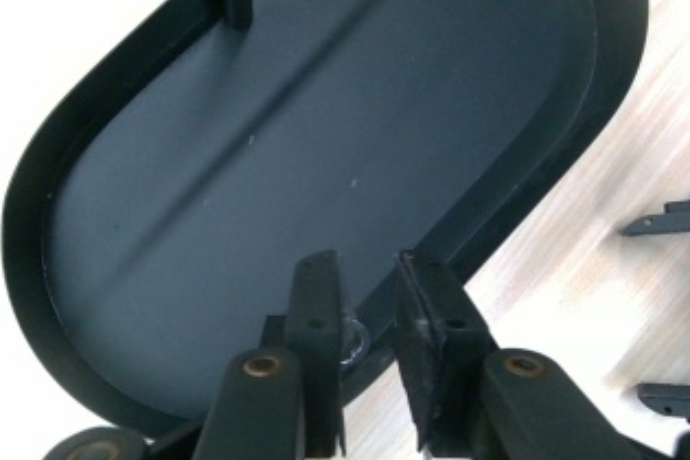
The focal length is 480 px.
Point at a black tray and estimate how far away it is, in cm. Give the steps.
Pixel: (364, 128)
Edges: (5, 216), (522, 216)
Apparent size = 522 - 5 = 517 px
Actual size ≈ 21.6 cm
Depth = focal length × actual size / apparent size = 480 × 21.6 / 517 = 20.1 cm
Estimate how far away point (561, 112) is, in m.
0.230
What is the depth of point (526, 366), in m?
0.073
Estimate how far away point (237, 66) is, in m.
0.205
